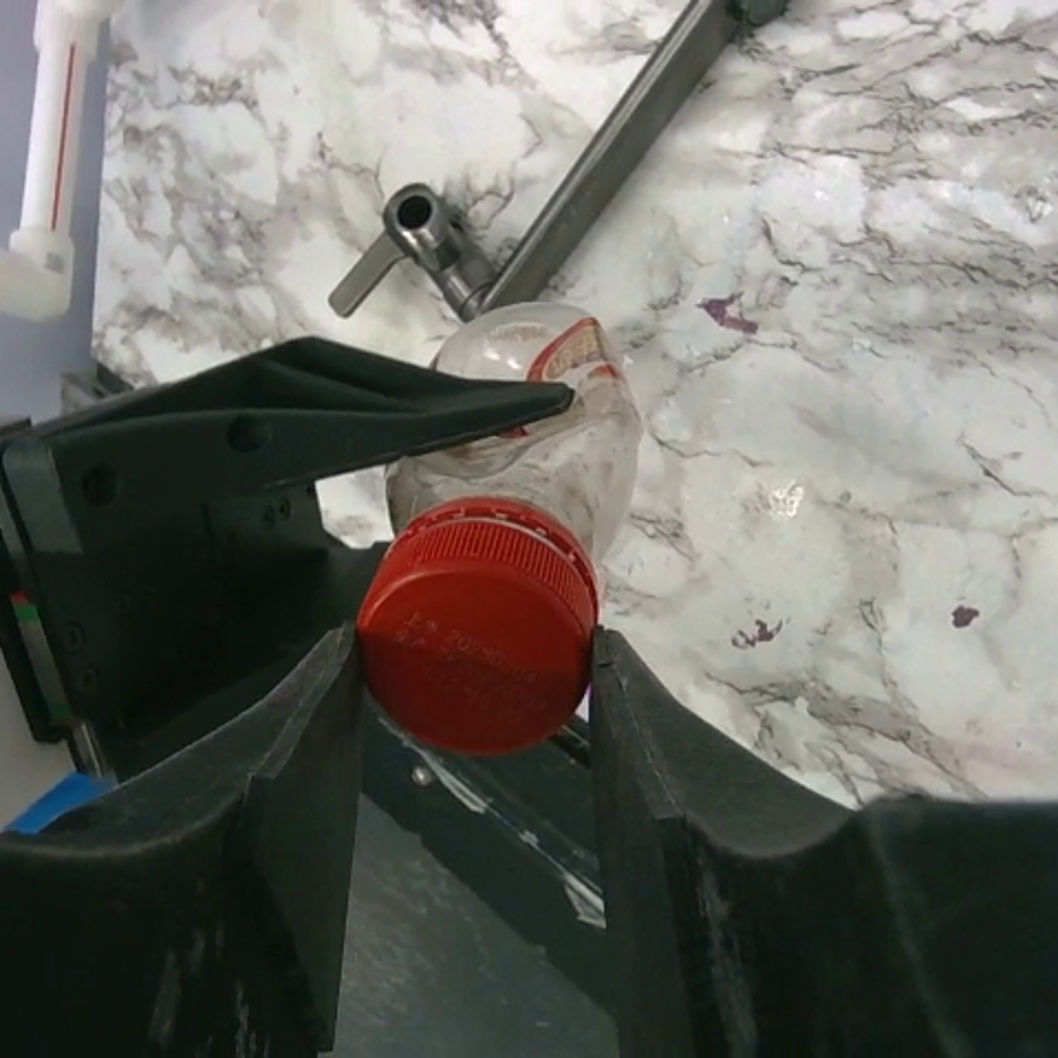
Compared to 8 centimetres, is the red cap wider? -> no
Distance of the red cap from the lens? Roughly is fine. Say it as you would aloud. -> thirteen centimetres
